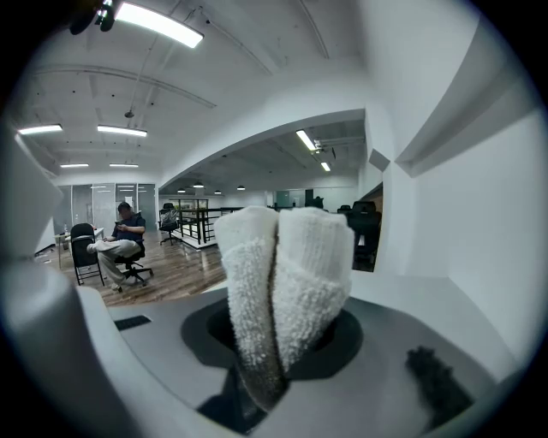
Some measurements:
Given 19 ft, is pixel x=187, y=154 nearer the camera than that? Return a boolean.
True

Tell me if pixel x=365, y=246 is nearer to the camera than 3.5 ft. Return a boolean.
False

Quick one: pixel x=239, y=104 or pixel x=278, y=183, which is farther out from the camera?
Pixel x=278, y=183.

Give the depth of pixel x=187, y=113 relative to the camera.
8.0 ft.

